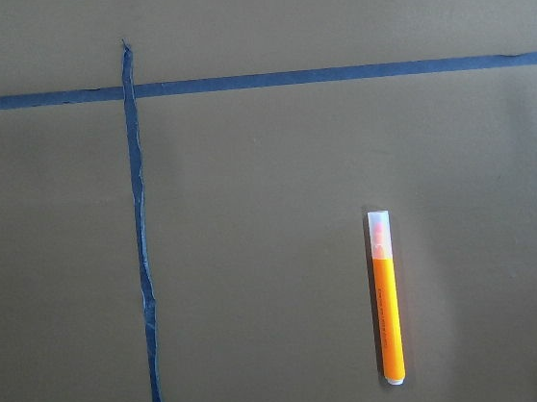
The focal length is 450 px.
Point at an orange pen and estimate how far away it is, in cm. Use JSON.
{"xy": [393, 357], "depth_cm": 34.6}
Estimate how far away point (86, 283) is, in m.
0.345
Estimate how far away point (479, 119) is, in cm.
35.3
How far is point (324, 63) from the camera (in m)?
0.349
